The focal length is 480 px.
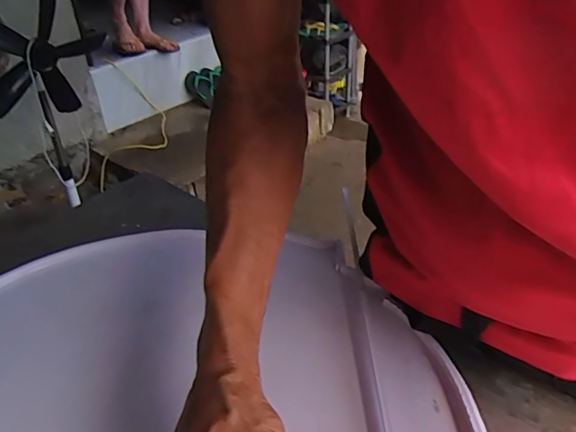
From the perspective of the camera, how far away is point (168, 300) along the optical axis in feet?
1.731

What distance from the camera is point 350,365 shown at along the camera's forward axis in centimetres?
43.6

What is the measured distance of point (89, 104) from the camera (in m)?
1.944

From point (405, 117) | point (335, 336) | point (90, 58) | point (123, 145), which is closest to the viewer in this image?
point (405, 117)

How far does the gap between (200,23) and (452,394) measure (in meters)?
2.545

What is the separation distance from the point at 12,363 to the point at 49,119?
1.010 m

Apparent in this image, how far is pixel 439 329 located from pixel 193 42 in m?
2.145

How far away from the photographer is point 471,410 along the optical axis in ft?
1.294

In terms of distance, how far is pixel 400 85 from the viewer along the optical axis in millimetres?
248

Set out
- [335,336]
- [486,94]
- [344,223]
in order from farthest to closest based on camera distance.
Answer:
[344,223], [335,336], [486,94]

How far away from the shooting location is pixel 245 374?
296mm

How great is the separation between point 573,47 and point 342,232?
619mm

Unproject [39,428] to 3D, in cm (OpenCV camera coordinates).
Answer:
(-23.0, 19.6, 43.6)

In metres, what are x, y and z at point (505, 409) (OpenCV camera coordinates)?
(0.174, 0.155, 0.406)

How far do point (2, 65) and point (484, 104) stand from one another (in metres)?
1.669

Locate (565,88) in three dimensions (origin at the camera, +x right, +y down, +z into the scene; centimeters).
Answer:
(11.7, -5.4, 21.1)

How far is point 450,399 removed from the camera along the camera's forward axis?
405 millimetres

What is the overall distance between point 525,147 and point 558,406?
0.893ft

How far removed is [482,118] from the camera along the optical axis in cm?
23.0

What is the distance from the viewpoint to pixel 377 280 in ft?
1.487

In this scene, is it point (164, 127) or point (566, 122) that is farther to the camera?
point (164, 127)

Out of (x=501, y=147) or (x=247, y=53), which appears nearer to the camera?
(x=501, y=147)

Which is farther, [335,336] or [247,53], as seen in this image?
[335,336]
